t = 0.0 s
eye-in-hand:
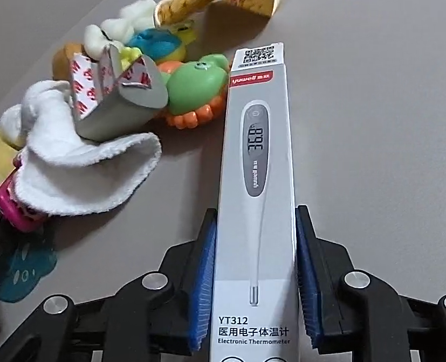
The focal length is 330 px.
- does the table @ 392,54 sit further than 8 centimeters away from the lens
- yes
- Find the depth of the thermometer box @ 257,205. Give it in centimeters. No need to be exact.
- 11 centimeters
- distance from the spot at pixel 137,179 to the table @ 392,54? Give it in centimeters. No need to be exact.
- 16 centimeters
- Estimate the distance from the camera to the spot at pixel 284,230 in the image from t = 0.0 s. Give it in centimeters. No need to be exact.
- 10 centimeters
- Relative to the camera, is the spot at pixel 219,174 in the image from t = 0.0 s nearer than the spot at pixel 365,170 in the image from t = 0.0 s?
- no
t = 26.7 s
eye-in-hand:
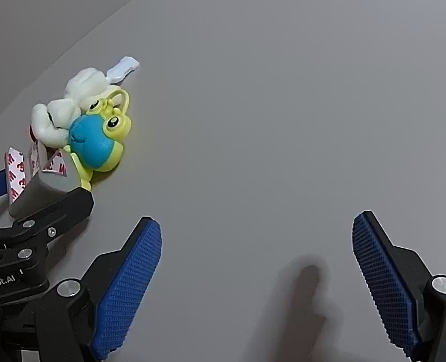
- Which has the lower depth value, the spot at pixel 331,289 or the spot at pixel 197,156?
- the spot at pixel 331,289
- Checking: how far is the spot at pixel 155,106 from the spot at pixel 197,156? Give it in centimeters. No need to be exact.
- 7 centimeters
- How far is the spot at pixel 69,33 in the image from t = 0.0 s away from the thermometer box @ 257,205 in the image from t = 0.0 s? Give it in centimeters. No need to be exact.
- 41 centimeters
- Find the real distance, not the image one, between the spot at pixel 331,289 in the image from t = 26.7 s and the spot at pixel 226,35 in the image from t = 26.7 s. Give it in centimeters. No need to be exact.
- 21 centimeters
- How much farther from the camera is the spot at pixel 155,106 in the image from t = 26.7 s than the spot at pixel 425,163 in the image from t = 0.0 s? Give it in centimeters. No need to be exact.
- 11 centimeters
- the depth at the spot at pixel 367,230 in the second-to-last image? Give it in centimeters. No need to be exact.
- 12 centimeters
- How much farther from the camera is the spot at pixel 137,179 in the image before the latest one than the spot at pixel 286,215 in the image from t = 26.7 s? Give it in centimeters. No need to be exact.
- 3 centimeters
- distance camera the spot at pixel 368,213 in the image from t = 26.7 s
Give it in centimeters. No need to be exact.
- 11 centimeters
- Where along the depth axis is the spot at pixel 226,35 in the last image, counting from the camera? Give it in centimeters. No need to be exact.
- 26 centimeters
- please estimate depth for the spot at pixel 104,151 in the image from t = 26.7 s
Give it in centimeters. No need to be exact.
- 20 centimeters
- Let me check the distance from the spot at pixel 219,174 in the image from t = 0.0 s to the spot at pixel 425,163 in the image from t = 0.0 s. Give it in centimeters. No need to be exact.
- 10 centimeters
